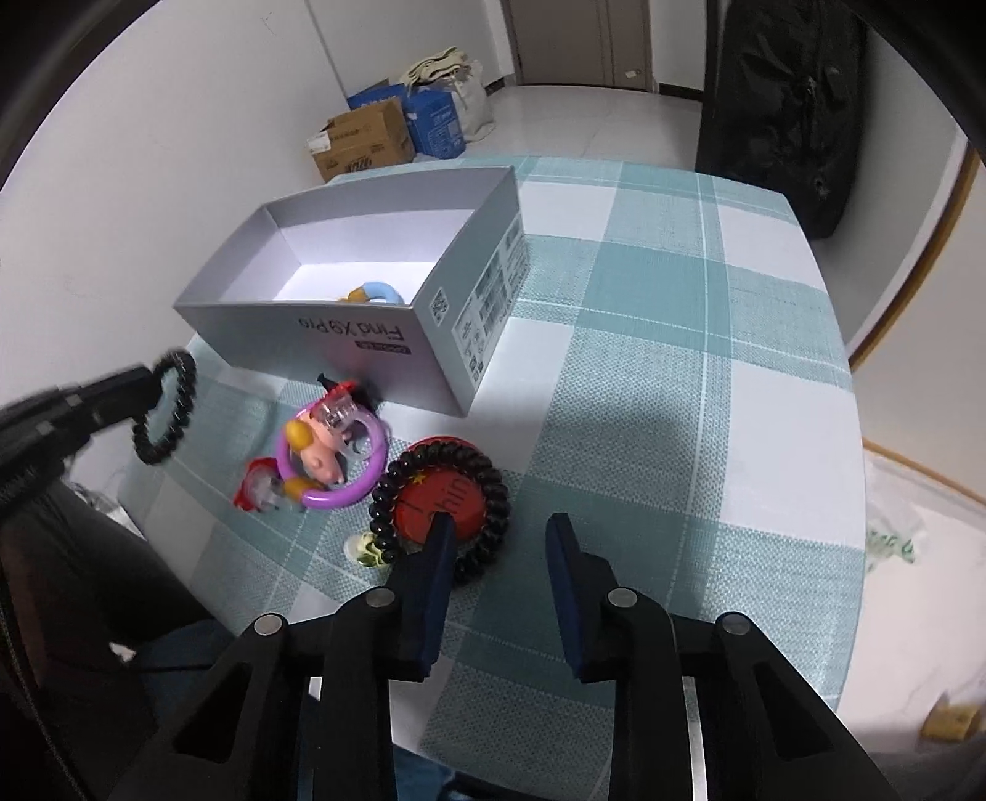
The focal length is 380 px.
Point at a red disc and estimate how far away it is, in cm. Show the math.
Pixel: (432, 490)
Opposite edges: (394, 508), (484, 501)
Apparent size = √((484 - 394)² + (508 - 501)²) = 90 px
True size ≈ 3.3 cm
Distance from the camera = focal length × true size / apparent size = 380 × 3.3 / 90 = 13.9 cm
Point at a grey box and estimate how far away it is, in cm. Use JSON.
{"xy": [392, 226], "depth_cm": 18.9}
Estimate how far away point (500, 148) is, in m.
1.159
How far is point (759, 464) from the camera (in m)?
0.122
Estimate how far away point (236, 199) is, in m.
0.712
